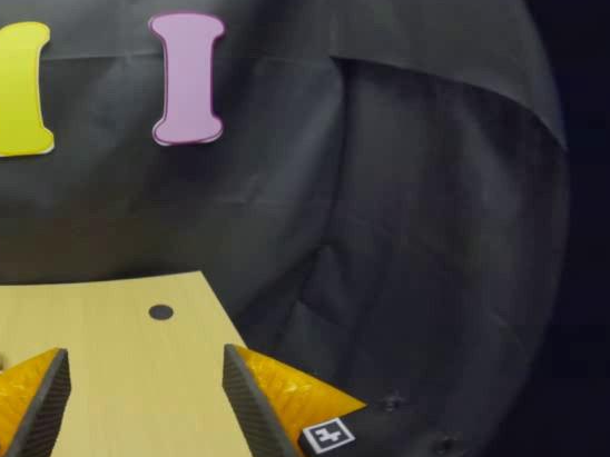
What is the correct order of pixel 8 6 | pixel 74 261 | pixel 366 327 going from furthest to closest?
1. pixel 366 327
2. pixel 74 261
3. pixel 8 6

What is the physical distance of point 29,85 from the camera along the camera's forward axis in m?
0.50

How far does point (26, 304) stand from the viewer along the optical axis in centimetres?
60.1

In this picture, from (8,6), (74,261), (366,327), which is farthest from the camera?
(366,327)

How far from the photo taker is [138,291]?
30.31 inches

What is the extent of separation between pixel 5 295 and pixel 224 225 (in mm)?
562

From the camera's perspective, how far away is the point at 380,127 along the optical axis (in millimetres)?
895

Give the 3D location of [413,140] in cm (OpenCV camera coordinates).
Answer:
(28.0, -22.6, 84.2)

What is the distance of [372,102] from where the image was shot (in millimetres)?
888

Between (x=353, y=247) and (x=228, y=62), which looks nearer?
(x=228, y=62)

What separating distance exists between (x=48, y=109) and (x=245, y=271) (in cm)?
66.2

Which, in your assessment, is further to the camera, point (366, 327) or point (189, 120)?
point (366, 327)

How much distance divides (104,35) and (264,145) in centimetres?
45.3

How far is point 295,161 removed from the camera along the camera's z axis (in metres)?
0.91

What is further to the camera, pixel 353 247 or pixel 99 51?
pixel 353 247

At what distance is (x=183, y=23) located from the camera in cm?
61.4

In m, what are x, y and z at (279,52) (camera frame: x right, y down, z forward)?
(-0.020, -0.459, 0.778)

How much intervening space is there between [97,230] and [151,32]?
0.50 meters

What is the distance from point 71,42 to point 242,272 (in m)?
0.75

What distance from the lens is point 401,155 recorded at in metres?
0.88

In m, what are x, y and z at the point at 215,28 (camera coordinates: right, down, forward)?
(-0.143, -0.477, 0.655)

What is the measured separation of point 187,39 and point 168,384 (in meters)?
0.76

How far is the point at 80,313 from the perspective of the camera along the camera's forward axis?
642 millimetres
